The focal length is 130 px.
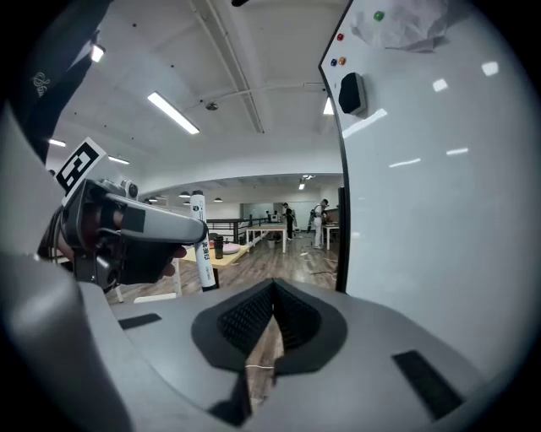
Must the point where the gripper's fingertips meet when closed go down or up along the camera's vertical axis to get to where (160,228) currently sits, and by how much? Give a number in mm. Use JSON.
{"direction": "up", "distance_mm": 41}

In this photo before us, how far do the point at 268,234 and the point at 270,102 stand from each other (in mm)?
4278

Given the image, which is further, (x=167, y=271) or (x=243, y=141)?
(x=243, y=141)

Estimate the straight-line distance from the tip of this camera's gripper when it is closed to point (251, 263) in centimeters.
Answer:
287.1

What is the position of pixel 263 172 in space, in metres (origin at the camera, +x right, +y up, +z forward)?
(-0.234, 1.036, 2.976)

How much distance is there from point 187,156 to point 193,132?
1345 millimetres

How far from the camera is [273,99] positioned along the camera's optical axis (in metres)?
1.954

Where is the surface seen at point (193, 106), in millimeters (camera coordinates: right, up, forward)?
(-1567, 2164, 1832)

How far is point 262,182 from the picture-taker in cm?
440.2

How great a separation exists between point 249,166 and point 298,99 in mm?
1820

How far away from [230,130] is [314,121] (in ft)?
6.779

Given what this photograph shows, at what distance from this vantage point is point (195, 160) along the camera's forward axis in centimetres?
311.2

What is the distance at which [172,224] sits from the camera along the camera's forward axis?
4.18 inches

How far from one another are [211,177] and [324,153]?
9.561 ft

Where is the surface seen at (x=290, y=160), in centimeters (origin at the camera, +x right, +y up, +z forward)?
(41.3, 131.0, 289.2)

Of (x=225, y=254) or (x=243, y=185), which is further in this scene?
(x=243, y=185)

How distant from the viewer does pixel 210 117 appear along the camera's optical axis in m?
2.239

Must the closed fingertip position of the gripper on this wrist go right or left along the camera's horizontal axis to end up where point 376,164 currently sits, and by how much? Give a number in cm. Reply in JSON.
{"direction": "right", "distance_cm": 23.5}

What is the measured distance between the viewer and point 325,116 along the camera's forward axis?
2.143m

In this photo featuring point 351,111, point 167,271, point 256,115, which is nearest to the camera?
point 167,271

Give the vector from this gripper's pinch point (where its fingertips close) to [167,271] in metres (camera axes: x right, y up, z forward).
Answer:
(-0.133, -0.022, 0.028)

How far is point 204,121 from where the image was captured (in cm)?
232.6

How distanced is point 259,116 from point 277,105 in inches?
18.56

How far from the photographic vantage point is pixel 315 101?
6.317 ft

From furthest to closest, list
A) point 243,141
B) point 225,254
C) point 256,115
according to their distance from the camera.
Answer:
1. point 243,141
2. point 256,115
3. point 225,254

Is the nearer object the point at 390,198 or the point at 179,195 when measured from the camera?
the point at 390,198

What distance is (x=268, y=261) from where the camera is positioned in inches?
113.07
